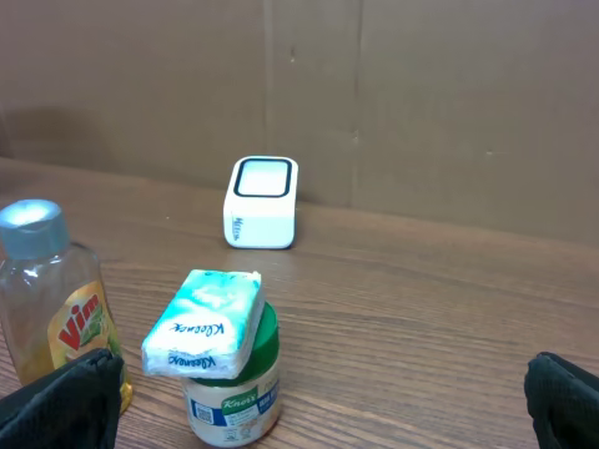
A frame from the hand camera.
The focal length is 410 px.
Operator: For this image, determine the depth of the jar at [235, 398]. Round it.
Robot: 10 in
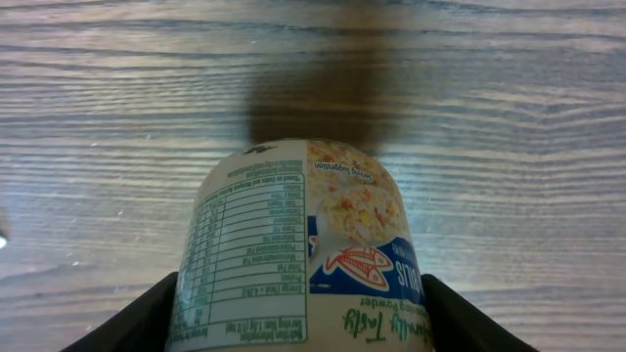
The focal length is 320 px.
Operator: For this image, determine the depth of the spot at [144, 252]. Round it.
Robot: 7 in
